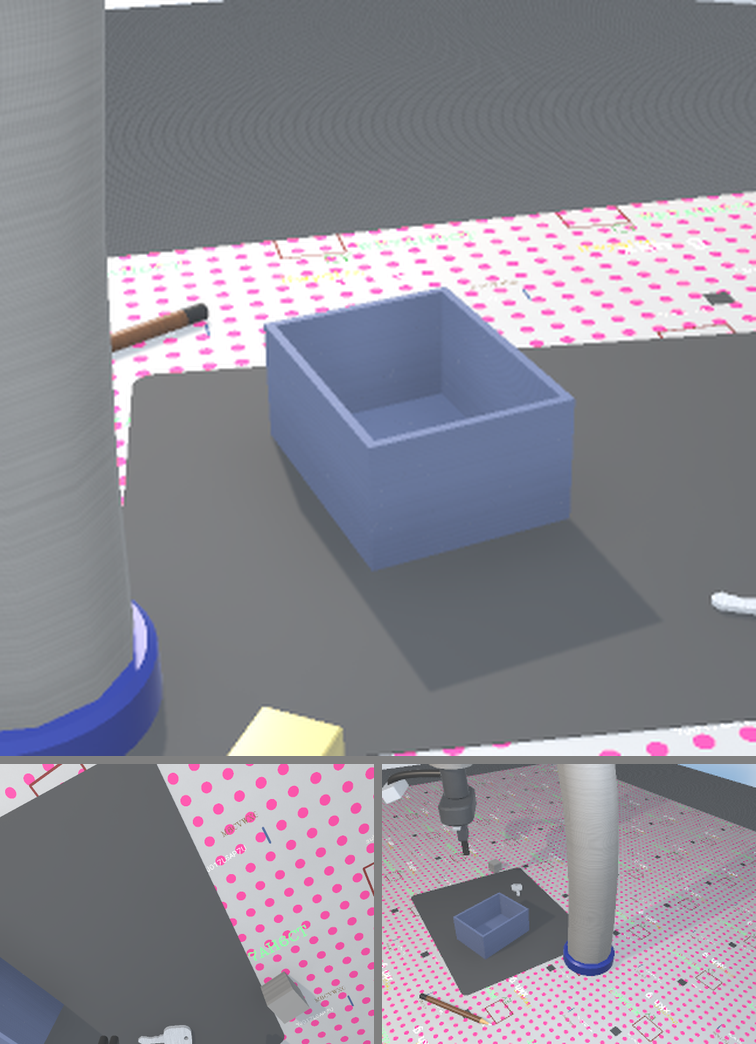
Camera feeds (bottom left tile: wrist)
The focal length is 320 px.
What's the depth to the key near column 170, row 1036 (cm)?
26.8 cm.
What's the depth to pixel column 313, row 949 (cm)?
24.1 cm.
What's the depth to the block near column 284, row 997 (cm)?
23.0 cm.
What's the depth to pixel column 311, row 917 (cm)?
23.1 cm.
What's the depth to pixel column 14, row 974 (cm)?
23.9 cm.
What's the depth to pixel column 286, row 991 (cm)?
23.0 cm.
